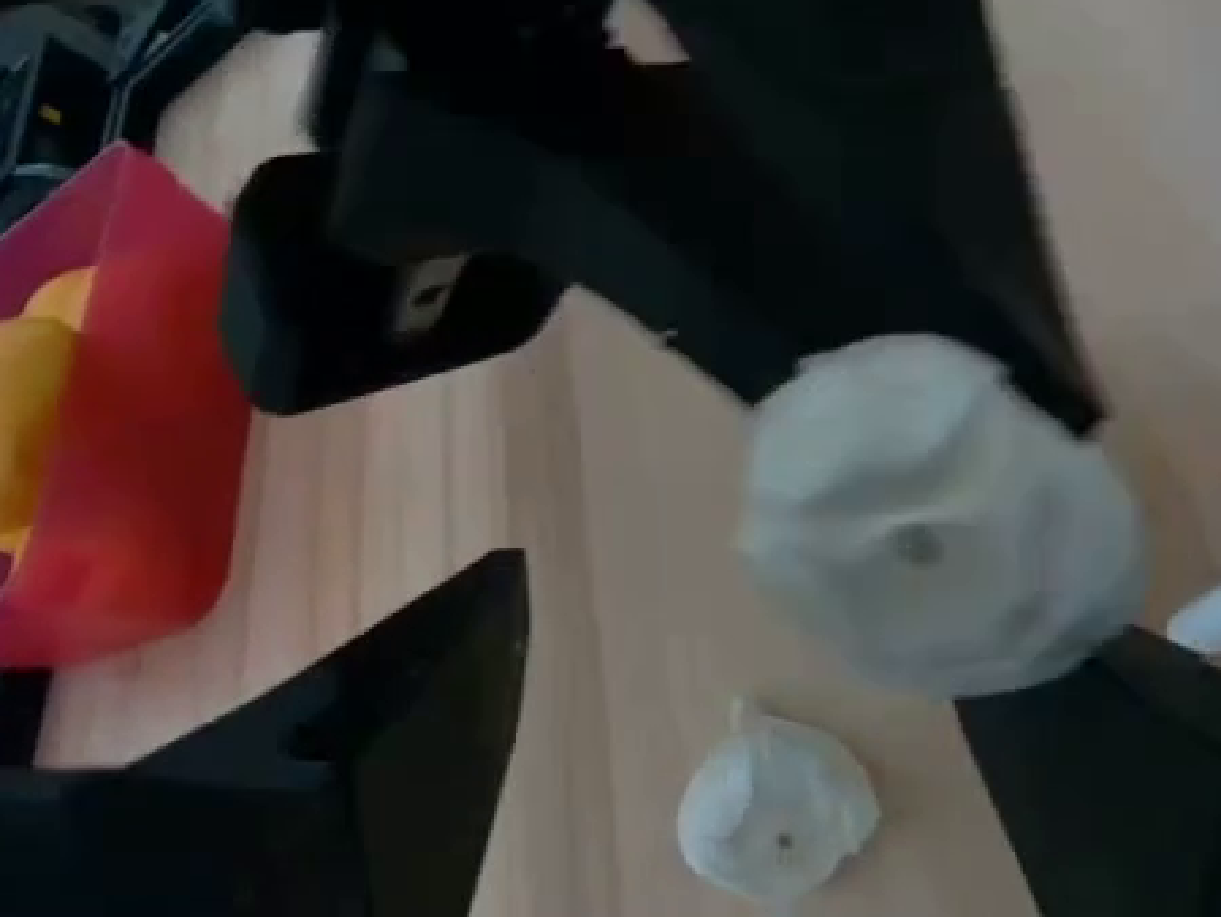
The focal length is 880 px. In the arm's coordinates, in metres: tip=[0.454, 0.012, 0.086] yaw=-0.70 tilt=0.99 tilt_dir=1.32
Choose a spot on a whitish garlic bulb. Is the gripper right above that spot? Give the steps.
Whitish garlic bulb: pixel (780, 807)
Where the gripper would land: (954, 703)
Error right in the picture ≈ -0.032 m
Error up in the picture ≈ -0.016 m
Picture right, in the arm's axes = (cos(yaw), sin(yaw)) = (cos(-0.70), sin(-0.70)) = (0.765, -0.644)
Picture up, in the arm's axes = (-sin(yaw), cos(yaw)) = (0.644, 0.765)
Move = error right × picture right + error up × picture up = -0.032 × (0.765, -0.644) + (-0.016) × (0.644, 0.765) = (-0.035, 0.008) m
Goal = tip + move = (0.454, 0.012) + (-0.035, 0.008) = (0.419, 0.020) m
Length of the move = √((-0.035)² + 0.008²) = 0.036 m
Lined up (within 0.02 m)? 0.036 ≥ 0.02, so no
